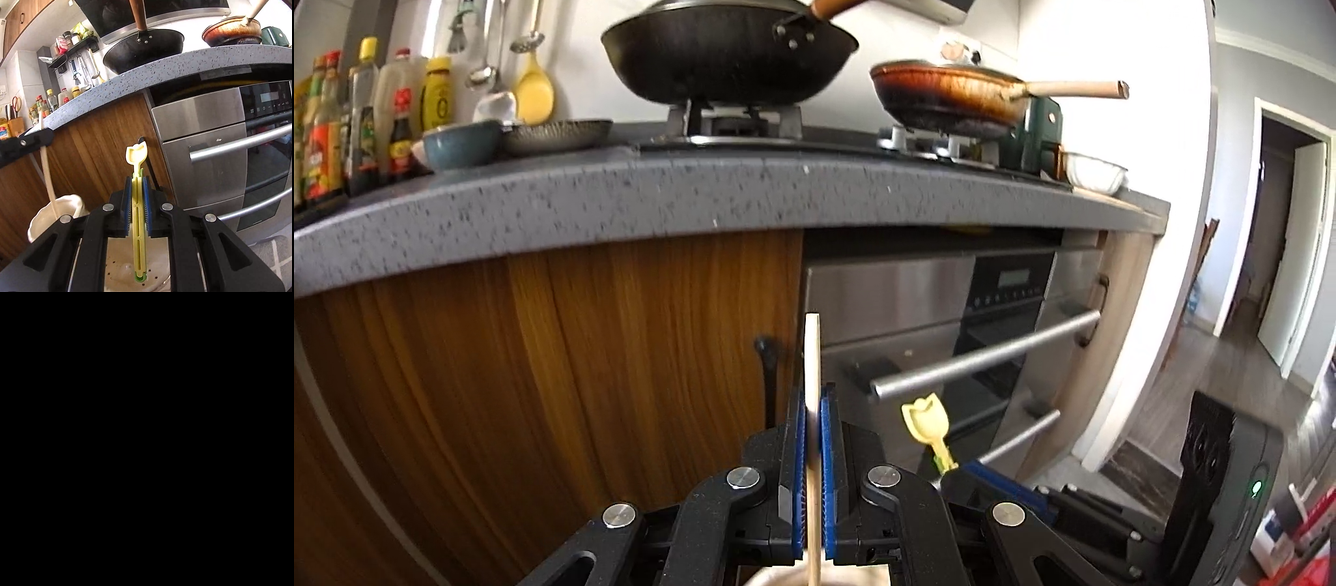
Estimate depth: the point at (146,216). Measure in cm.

7.7 cm

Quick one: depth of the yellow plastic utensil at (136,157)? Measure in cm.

15.0 cm

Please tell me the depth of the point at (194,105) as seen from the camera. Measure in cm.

25.7 cm

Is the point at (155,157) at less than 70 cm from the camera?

Yes

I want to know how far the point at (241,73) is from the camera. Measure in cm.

29.4 cm

